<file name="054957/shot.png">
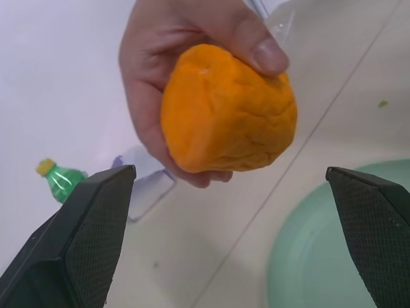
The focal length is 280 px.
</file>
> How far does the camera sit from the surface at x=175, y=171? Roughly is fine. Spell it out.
One hundred seventy-two millimetres
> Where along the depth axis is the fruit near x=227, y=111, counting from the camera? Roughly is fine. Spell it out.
One hundred eleven millimetres
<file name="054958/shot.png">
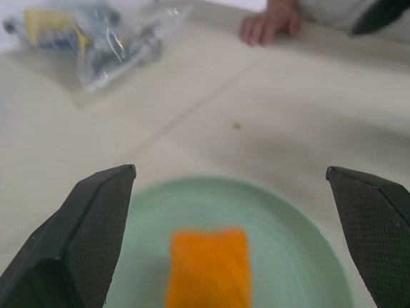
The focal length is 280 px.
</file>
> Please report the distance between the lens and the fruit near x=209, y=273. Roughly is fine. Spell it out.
One hundred sixty-four millimetres
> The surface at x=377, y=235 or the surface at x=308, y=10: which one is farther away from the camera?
The surface at x=308, y=10
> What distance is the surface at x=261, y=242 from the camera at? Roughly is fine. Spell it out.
Two hundred twenty-six millimetres
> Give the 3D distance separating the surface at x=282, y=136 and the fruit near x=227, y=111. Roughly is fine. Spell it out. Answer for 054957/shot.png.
Twenty-eight millimetres
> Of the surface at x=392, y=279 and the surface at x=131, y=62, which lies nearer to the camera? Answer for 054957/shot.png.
The surface at x=392, y=279
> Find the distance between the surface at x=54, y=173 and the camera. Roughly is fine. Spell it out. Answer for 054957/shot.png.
Five hundred thirty-nine millimetres
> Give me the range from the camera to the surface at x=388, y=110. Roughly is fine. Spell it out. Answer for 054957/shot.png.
Three hundred thirteen millimetres
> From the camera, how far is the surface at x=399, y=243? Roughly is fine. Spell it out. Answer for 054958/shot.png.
Sixty-five millimetres
